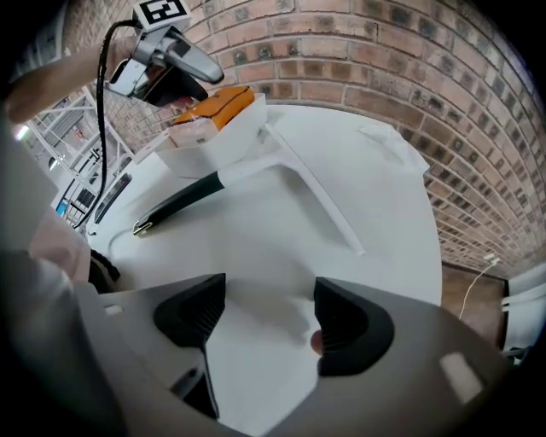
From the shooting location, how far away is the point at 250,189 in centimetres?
17.3

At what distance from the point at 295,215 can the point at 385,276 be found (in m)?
0.12

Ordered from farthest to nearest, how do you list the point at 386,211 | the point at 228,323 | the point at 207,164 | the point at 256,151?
the point at 256,151 > the point at 207,164 > the point at 386,211 > the point at 228,323

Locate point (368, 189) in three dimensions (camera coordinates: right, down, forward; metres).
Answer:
(0.128, -0.037, 0.150)

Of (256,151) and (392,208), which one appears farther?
(256,151)

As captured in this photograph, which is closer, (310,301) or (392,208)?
(310,301)

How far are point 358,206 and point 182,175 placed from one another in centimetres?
28.8

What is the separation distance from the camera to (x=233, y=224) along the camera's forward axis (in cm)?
15.0

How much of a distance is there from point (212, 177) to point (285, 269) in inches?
5.17

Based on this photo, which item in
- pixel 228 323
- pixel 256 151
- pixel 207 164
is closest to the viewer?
pixel 228 323

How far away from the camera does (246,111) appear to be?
0.606 ft

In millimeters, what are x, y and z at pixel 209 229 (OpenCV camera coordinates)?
(-81, 16, 152)

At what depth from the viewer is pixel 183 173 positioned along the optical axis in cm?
20.2

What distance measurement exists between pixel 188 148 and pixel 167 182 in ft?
0.41

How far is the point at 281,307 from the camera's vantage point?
0.10 meters

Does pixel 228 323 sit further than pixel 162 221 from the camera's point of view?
No

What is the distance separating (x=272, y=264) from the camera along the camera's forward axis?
124mm

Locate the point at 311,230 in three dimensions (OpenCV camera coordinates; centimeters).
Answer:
(4.1, 1.6, 13.5)

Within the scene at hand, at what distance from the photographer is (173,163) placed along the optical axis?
180 millimetres

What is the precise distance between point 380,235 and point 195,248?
0.22 meters

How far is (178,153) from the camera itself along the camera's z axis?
6.20 inches

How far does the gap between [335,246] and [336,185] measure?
82 millimetres

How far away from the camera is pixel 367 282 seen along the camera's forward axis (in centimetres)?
10.2
